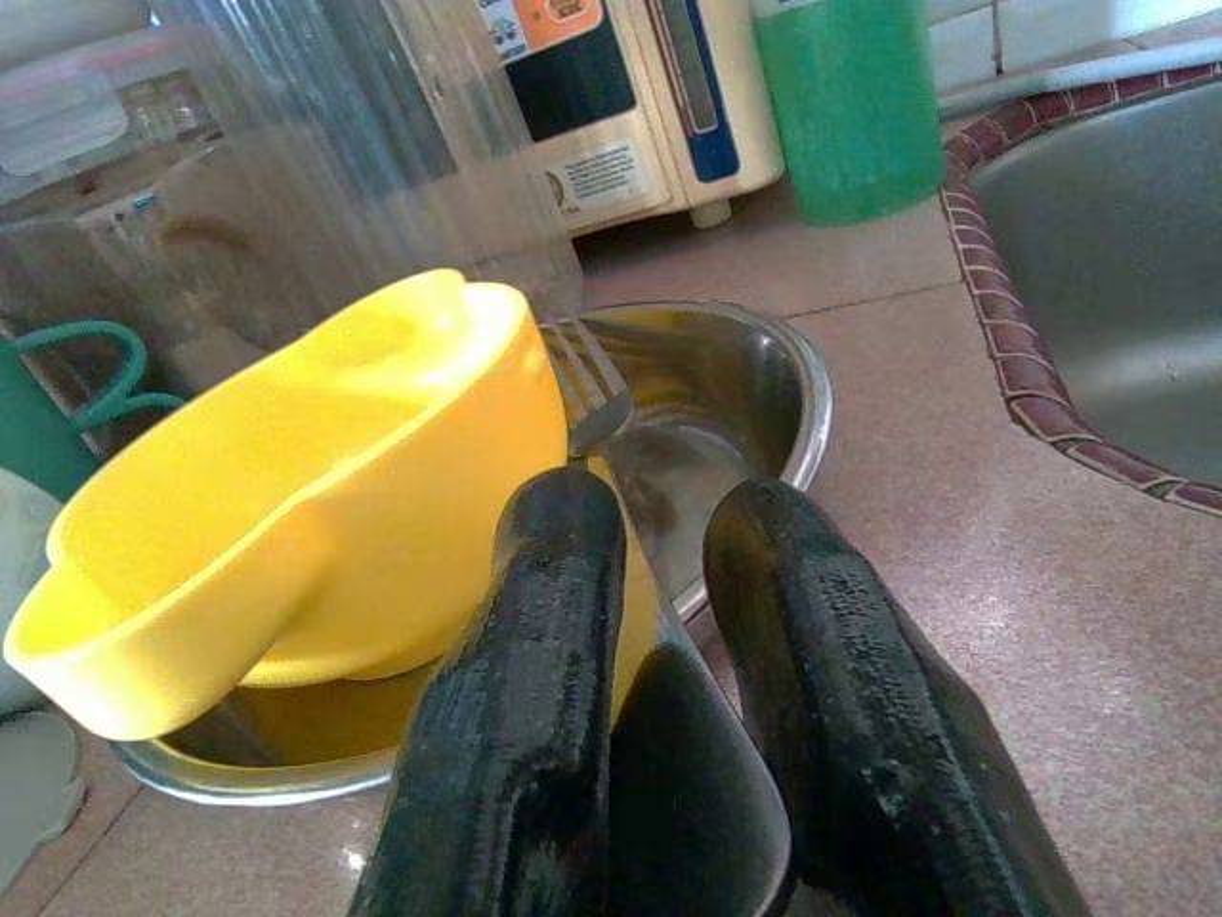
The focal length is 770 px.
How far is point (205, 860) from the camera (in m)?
0.148
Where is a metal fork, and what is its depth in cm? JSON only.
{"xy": [596, 392], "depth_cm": 20.2}
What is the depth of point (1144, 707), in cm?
10.9
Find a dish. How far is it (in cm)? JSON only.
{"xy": [764, 409], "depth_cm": 17.7}
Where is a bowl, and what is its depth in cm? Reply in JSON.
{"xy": [289, 518], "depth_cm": 11.6}
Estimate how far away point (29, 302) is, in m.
0.243
